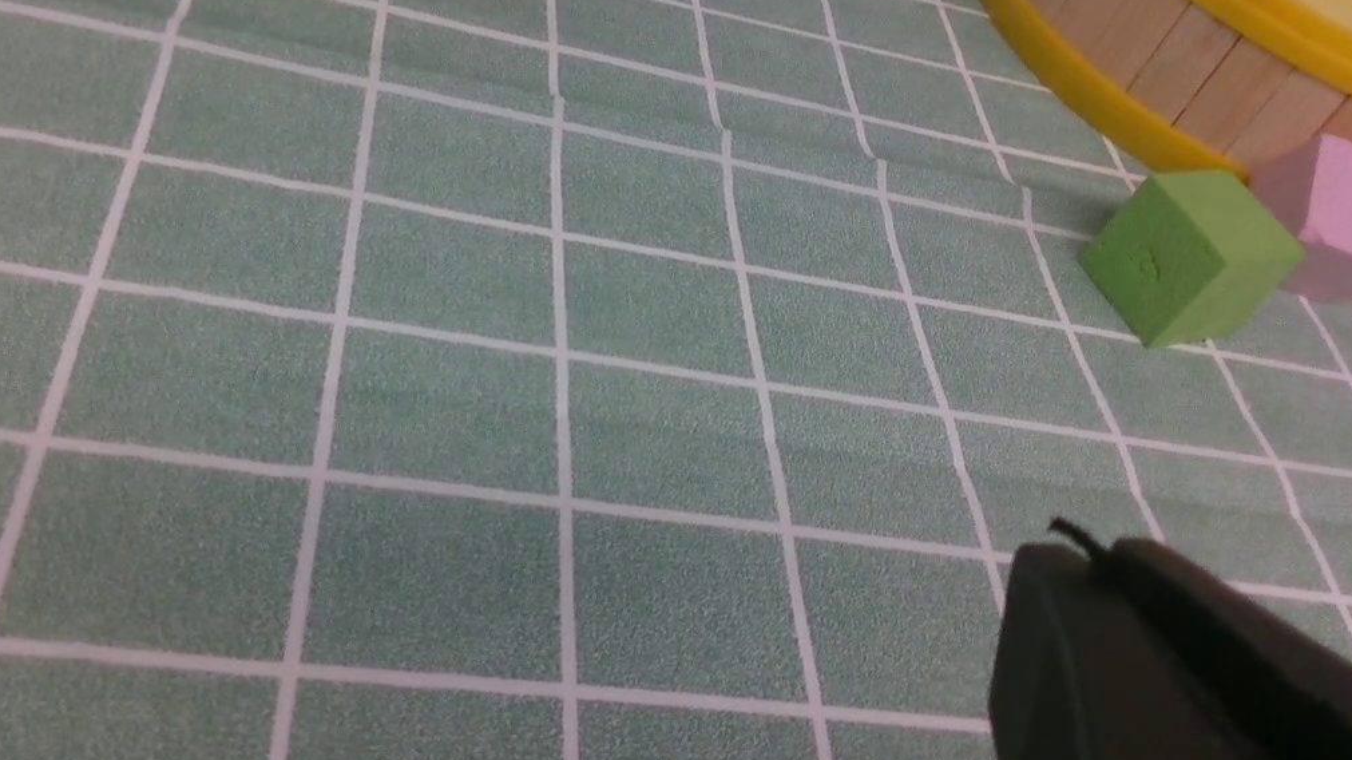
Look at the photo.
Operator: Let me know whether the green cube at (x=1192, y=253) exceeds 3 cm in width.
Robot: yes
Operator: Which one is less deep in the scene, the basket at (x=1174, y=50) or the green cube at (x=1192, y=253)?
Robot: The green cube, I think.
